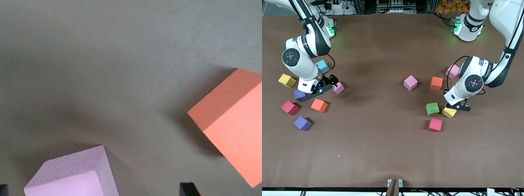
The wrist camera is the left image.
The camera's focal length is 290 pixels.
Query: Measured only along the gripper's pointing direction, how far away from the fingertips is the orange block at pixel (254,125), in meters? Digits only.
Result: 0.047
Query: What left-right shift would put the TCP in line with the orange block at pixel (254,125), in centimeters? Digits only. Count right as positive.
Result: +11.3
